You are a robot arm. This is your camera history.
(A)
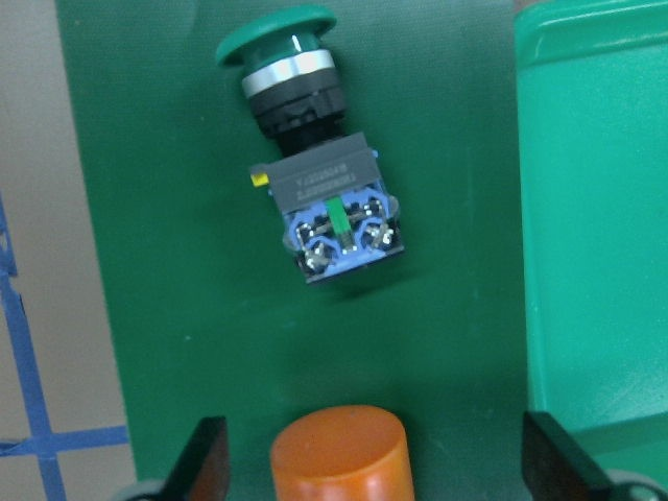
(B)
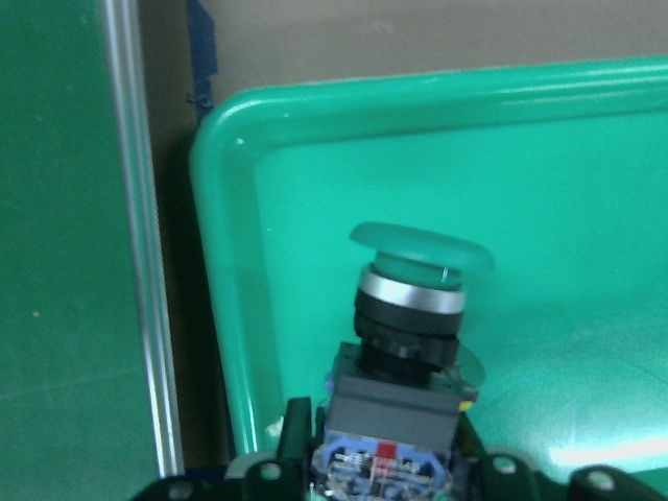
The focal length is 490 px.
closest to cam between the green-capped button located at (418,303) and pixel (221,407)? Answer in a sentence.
The green-capped button located at (418,303) sits closer.

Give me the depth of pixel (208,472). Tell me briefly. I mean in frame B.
240 mm or so.

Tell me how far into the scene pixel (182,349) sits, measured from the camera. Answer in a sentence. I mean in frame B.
The depth is 221 mm.

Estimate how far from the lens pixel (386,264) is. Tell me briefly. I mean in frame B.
130 mm or so.

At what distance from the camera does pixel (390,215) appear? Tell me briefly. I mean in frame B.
Depth: 210 mm.

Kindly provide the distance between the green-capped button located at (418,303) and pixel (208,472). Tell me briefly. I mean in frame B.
Just about 174 mm.

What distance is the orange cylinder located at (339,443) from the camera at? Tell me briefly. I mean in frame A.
Depth: 157 mm.

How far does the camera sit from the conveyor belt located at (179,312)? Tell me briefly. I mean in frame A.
Looks like 169 mm.

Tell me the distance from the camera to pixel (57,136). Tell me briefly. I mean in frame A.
Looks like 226 mm.

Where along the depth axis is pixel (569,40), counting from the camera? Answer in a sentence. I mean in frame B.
I'd estimate 195 mm.

